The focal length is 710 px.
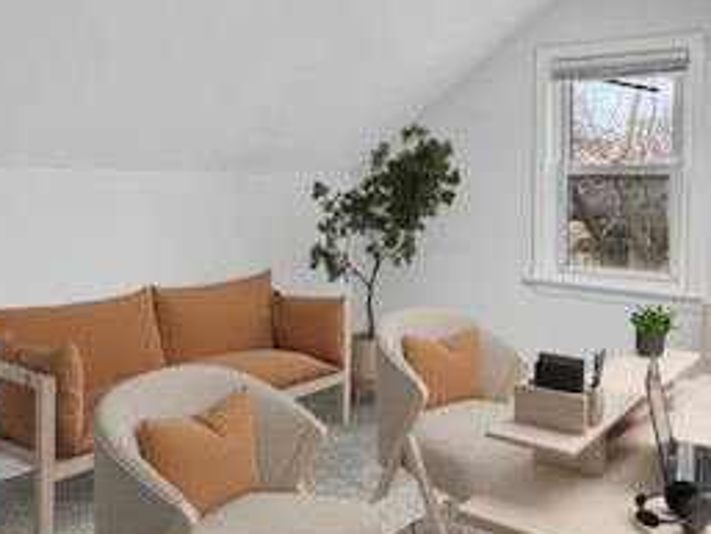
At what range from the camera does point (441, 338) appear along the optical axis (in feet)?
12.2

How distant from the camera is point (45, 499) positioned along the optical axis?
3475 mm

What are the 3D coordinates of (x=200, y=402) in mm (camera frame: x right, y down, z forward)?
(-540, 460, 2687)

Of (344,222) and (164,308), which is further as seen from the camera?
(344,222)

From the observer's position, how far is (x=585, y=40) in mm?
4881

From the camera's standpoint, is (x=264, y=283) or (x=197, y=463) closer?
(x=197, y=463)

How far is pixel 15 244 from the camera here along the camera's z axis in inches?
165

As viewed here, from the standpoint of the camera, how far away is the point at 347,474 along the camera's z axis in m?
4.14

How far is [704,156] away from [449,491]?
9.52 feet

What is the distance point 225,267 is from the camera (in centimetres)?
531

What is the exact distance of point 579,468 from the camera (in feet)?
7.48

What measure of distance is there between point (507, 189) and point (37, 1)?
356 centimetres

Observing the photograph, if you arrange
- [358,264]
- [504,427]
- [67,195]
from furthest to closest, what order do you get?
[358,264]
[67,195]
[504,427]

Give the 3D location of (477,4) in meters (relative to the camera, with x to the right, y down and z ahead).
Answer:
(0.84, -1.81, 4.56)

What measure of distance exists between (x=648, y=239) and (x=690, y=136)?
799mm

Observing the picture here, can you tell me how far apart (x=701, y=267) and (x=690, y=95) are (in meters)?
1.15

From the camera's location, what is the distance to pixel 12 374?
140 inches

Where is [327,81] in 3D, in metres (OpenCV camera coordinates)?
(-0.17, -1.29, 4.71)

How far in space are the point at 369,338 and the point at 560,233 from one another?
169cm

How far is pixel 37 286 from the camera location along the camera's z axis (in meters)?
4.29

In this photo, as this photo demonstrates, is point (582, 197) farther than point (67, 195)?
Yes

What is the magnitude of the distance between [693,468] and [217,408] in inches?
62.4

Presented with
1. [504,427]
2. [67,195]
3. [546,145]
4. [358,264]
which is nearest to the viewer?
[504,427]
